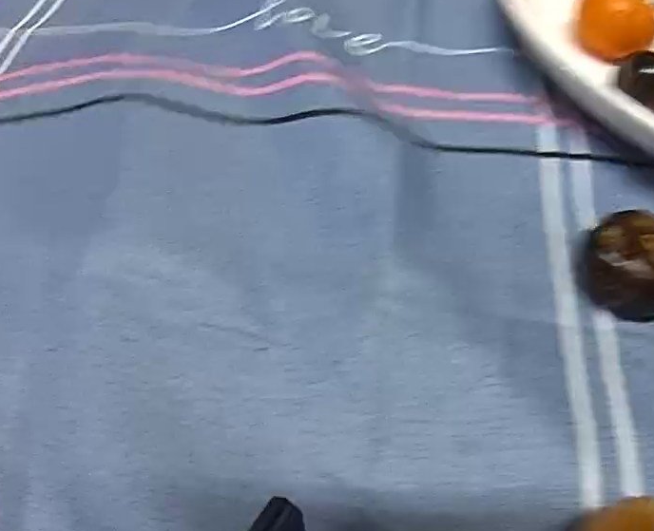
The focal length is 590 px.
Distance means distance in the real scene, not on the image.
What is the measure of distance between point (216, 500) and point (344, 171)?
12.7 cm

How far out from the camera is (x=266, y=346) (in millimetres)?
183

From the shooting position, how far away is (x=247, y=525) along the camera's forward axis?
15.1 cm

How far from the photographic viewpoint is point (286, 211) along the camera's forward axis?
213 millimetres

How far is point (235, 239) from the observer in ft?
0.679

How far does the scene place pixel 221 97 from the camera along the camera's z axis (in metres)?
0.252

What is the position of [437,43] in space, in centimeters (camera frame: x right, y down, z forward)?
(5.0, -11.2, 27.5)

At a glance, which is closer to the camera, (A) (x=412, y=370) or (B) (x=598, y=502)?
(B) (x=598, y=502)

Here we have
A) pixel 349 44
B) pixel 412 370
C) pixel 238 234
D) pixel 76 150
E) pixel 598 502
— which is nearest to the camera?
pixel 598 502

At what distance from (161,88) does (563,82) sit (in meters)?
0.179

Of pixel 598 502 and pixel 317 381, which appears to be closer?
pixel 598 502

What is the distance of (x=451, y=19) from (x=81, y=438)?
258 mm

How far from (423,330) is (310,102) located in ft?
0.381

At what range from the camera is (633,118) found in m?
0.195

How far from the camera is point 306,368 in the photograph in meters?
0.178

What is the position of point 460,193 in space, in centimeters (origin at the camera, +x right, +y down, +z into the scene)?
(5.0, -2.8, 21.7)

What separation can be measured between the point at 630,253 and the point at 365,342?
3.66 inches

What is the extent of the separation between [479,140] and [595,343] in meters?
0.100

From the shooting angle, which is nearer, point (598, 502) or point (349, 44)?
point (598, 502)

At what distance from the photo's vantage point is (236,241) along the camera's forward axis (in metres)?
0.206

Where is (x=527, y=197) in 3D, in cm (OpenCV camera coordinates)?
(7.6, -2.8, 21.6)

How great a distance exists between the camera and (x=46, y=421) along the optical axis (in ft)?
0.571

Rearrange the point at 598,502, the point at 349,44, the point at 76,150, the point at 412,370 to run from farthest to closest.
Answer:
1. the point at 349,44
2. the point at 76,150
3. the point at 412,370
4. the point at 598,502
